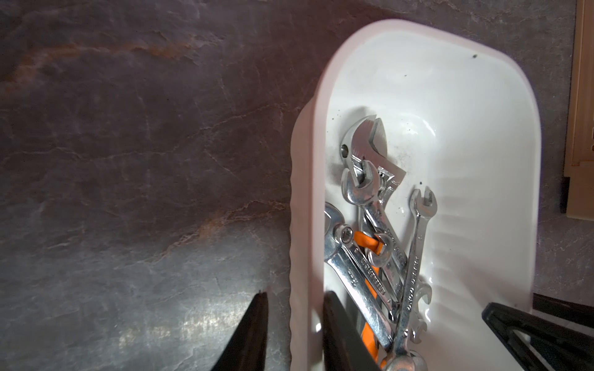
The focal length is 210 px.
<question>How big is the gap between the gripper tips and the adjustable wrench at column 366, row 141?</question>
<answer>112mm</answer>
